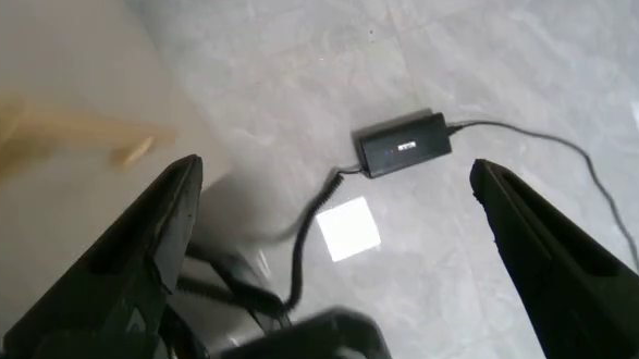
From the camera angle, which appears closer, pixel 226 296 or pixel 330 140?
pixel 226 296

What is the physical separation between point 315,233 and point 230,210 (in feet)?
0.683

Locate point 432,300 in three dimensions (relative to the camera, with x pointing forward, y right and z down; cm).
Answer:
(94.2, 29.7, 32.0)

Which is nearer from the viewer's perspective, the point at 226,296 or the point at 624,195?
the point at 226,296

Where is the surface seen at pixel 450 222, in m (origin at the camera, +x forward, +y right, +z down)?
(0.912, 0.332, 0.110)

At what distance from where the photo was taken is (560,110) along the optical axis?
3.004 feet

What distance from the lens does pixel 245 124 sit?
80.2 cm

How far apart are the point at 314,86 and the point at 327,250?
1.292 feet

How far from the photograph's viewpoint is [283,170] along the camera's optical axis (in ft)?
2.726

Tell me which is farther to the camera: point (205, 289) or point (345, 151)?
point (345, 151)

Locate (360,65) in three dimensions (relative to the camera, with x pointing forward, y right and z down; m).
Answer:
(0.829, 0.096, -0.265)

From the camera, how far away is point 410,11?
829 millimetres

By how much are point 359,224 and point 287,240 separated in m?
0.179

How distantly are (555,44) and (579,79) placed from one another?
0.377ft

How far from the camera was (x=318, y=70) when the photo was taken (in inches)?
32.08

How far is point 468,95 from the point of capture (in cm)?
87.6

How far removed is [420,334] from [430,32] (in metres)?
0.772

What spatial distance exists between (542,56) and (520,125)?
7.08 inches

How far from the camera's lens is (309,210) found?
853 millimetres

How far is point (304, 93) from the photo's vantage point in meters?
0.817

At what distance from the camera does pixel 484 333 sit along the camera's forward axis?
0.984 metres
